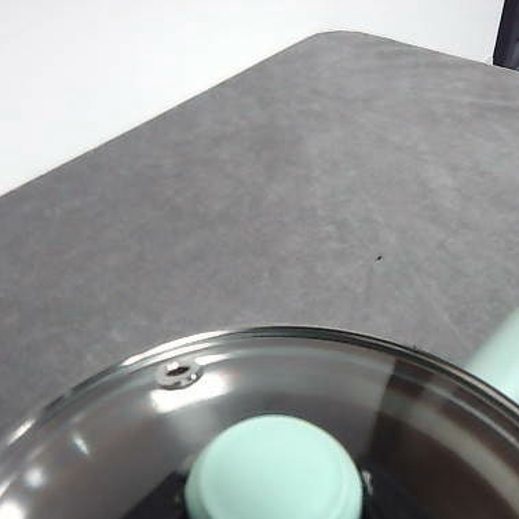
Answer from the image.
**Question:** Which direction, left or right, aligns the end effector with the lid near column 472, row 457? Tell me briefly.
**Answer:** Going by the photo, right.

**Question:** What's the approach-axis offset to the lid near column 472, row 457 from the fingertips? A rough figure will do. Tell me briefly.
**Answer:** 40 mm.

